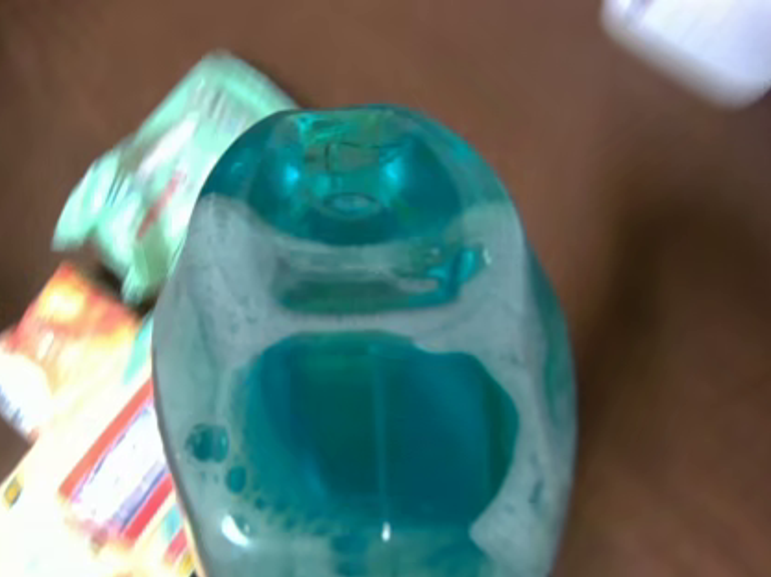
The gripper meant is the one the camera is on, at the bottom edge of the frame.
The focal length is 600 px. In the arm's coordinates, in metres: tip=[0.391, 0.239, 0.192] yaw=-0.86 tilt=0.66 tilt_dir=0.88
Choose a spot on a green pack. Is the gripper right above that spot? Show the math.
Green pack: at (130, 204)
Where the gripper would land: (399, 495)
Gap right in the image ≈ -0.130 m
Gap up in the image ≈ 0.140 m
Image right, in the arm's axes = (cos(yaw), sin(yaw)) = (cos(-0.86), sin(-0.86)) = (0.652, -0.758)
Image up, in the arm's axes = (-sin(yaw), cos(yaw)) = (0.758, 0.652)
Move = gap right · image right + gap up · image up = -0.130 · (0.652, -0.758) + 0.140 · (0.758, 0.652) = (0.021, 0.190) m
New position = tip + move = (0.391, 0.239) + (0.021, 0.190) = (0.412, 0.429) m
Distance to move = √(0.021² + 0.190²) = 0.191 m
Lined up (within 0.02 m)? 0.191 ≥ 0.02, so no
